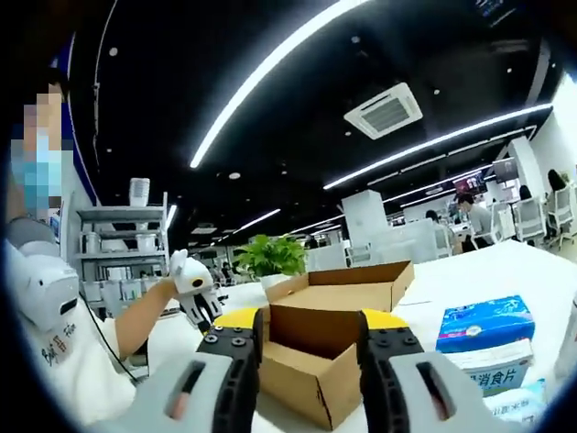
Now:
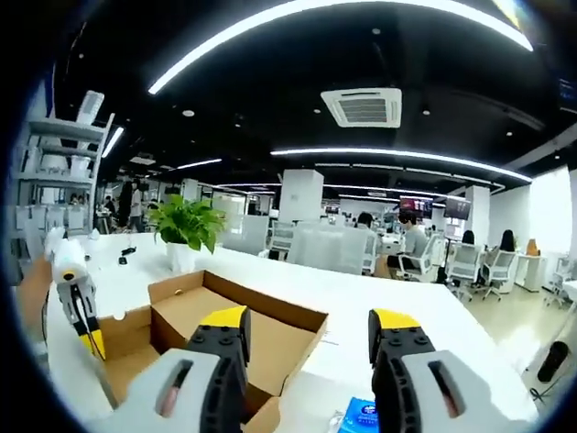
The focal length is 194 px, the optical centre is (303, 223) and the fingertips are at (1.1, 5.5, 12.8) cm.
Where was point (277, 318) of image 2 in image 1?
[374, 282]
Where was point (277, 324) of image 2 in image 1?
[374, 283]
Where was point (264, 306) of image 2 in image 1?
[362, 277]
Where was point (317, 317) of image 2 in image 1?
[400, 266]
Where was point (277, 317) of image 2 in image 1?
[373, 281]
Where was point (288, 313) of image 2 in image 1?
[379, 273]
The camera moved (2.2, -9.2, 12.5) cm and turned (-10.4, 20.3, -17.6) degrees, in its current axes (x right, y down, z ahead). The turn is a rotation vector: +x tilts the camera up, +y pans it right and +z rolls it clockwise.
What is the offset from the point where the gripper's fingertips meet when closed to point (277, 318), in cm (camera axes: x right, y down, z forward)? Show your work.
In image 1: (374, 282)
Lens distortion: small
Corrected for the turn = (374, 282) rotated by (10.4, -20.3, 17.6) degrees = (288, 250)
Shift in y = 250 - 318 = -68 px
Pixels from centre = 250 - 223 = 27 px
Depth = (focal length × move down - pixels from centre × move ahead) / shift = (194 × (-9.2) - 27 × 12.5) / (-68) = (-1784.8 - 337.5) / (-68) = -2122.3 / (-68) = 31.2 cm
Right of the camera ≈ -4.7 cm
Down from the camera ≈ 16.9 cm
From the fingertips = (right, down, depth) - fingertips = (-4.7, 16.9, 31.2) - (1.1, 5.5, 12.8) = (-5.8, 11.4, 18.4) cm
Is that point where the fingertips would close? no
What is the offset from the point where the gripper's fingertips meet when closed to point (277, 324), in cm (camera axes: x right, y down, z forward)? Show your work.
In image 1: (374, 283)
Lens distortion: small
Corrected for the turn = (374, 283) rotated by (10.4, -20.3, 17.6) degrees = (288, 251)
Shift in y = 251 - 324 = -73 px
Pixels from centre = 251 - 223 = 28 px
Depth = (focal length × move down - pixels from centre × move ahead) / shift = (194 × (-9.2) - 28 × 12.5) / (-73) = (-1784.8 - 350) / (-73) = -2134.8 / (-73) = 29.2 cm
Right of the camera ≈ -4.5 cm
Down from the camera ≈ 16.9 cm
From the fingertips = (right, down, depth) - fingertips = (-4.5, 16.9, 29.2) - (1.1, 5.5, 12.8) = (-5.6, 11.4, 16.4) cm
Is that point where the fingertips would close? no
